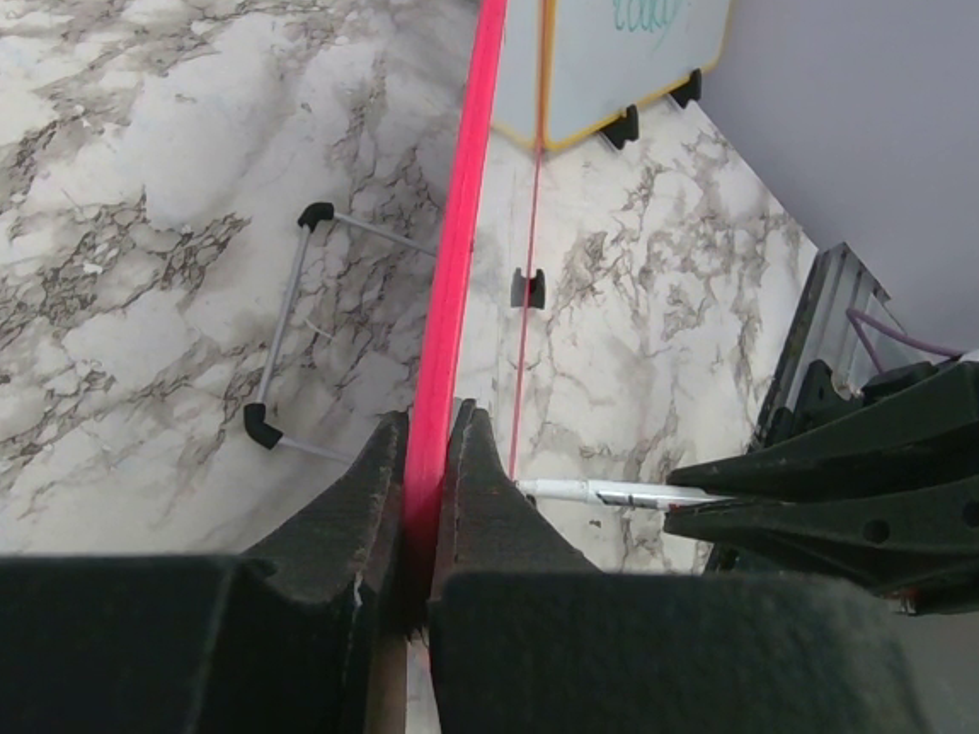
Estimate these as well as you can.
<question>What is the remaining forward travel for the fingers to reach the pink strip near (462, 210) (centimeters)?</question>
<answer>3 cm</answer>
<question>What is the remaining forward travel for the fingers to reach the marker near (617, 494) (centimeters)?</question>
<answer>6 cm</answer>
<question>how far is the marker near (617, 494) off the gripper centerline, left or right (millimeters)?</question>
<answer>Right: 68 mm</answer>
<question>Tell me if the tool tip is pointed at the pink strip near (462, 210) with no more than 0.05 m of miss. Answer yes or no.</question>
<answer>Yes</answer>
